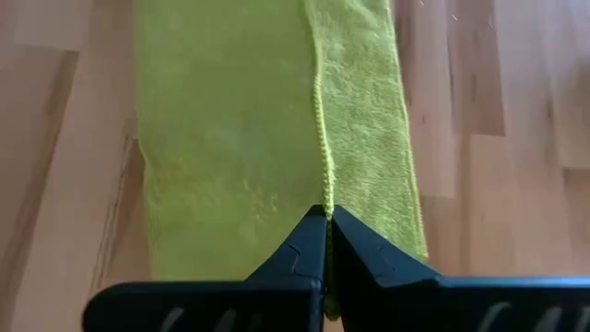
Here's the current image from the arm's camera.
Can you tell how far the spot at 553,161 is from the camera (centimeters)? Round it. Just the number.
23
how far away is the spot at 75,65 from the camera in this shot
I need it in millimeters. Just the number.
196
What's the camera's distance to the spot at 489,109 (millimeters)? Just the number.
229
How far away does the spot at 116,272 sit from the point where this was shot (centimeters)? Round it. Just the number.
17
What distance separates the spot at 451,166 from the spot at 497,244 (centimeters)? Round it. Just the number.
6
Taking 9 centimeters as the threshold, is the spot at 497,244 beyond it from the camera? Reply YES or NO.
YES
